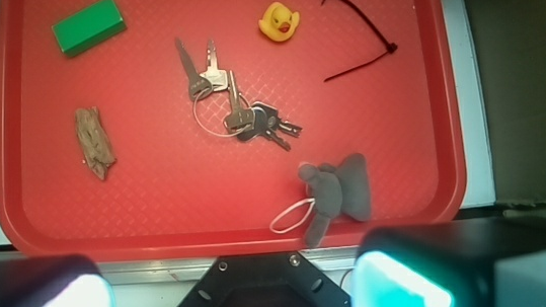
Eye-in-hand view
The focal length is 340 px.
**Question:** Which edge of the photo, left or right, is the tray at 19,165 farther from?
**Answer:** Right

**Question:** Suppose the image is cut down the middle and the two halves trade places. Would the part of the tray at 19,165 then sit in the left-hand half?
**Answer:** No

